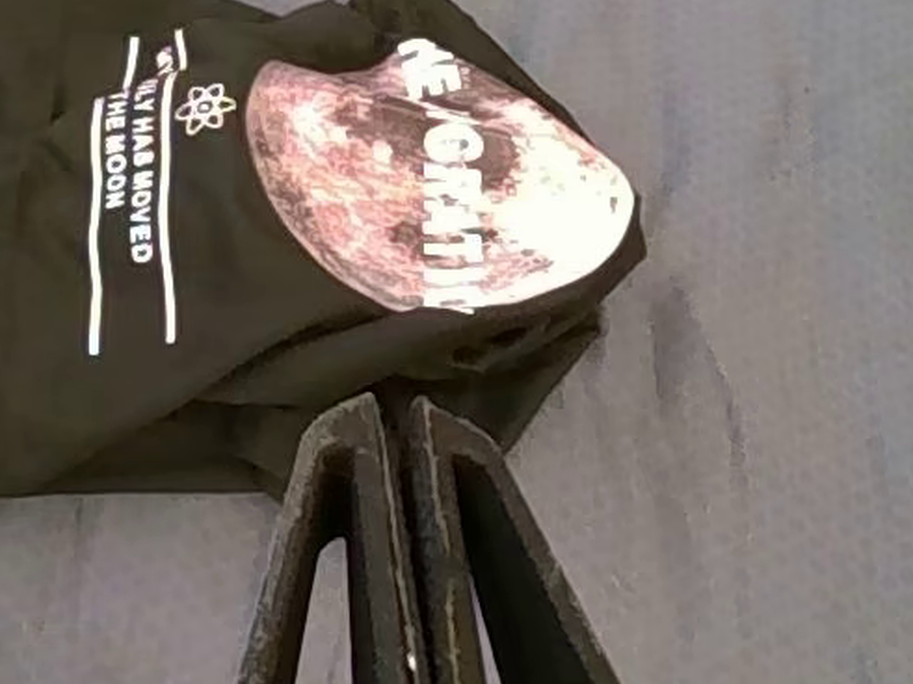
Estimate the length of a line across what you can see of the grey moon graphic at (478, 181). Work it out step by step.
Real span ≈ 12.4 cm
Opposite edges: (261, 181), (625, 181)
Span in the image = 625 − 261 = 364 px
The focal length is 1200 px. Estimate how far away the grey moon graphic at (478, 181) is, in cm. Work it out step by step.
Depth = focal length × real span ÷ span in the image = 1200 × 12.4 ÷ 364 = 40.9 cm
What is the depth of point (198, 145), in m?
0.40
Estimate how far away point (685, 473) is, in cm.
41.3
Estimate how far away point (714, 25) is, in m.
0.51
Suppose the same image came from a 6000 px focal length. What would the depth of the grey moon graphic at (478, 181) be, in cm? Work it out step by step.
Depth = focal length × real span ÷ span in the image = 6000 × 12.4 ÷ 364 = 204.4 cm
